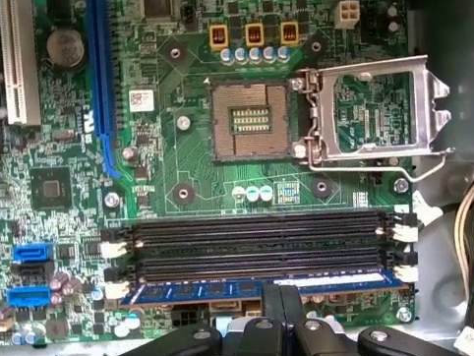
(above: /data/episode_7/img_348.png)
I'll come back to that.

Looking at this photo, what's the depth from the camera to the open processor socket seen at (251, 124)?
Seen from the camera, the open processor socket seen at (251, 124) lies at a depth of 21 centimeters.

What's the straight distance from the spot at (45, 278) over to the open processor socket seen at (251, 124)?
Taking depth into account, the spot at (45, 278) and the open processor socket seen at (251, 124) are 14 centimeters apart.

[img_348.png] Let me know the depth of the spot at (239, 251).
The spot at (239, 251) is at a depth of 21 centimeters.

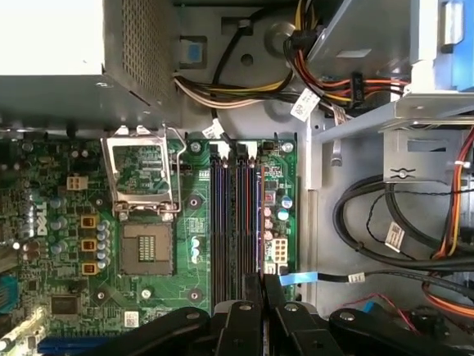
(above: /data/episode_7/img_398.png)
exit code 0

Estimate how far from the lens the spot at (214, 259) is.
From the viewpoint of this photo, the spot at (214, 259) is 25 centimeters away.

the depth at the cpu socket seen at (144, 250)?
The distance from the camera to the cpu socket seen at (144, 250) comes out to 26 centimeters.

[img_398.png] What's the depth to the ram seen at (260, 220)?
Looking through the camera, the ram seen at (260, 220) is about 25 centimeters away.

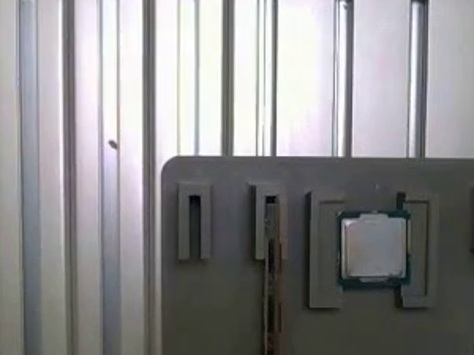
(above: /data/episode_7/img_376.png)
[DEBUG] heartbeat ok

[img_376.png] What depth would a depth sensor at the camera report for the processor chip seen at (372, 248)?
The processor chip seen at (372, 248) is at a depth of 31 centimeters.

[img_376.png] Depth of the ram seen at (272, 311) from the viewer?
The image puts the ram seen at (272, 311) at a depth of 31 centimeters.

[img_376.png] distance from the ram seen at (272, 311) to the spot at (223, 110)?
In the real scene, the ram seen at (272, 311) and the spot at (223, 110) are separated by 10 centimeters, point to point.

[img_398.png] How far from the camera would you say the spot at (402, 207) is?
The spot at (402, 207) lies at roughly 26 centimeters from the camera.

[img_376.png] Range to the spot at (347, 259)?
From the look of it, the spot at (347, 259) is 30 centimeters from the camera.

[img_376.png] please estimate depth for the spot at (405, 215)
Along the camera's viewing axis, the spot at (405, 215) is 31 centimeters out.

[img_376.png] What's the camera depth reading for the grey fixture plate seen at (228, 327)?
The scene depth at the grey fixture plate seen at (228, 327) is 31 centimeters.

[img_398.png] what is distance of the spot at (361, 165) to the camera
The spot at (361, 165) is at a depth of 27 centimeters.

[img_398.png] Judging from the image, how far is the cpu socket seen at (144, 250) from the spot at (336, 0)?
Measured in 3D, the distance from the cpu socket seen at (144, 250) to the spot at (336, 0) is 21 centimeters.

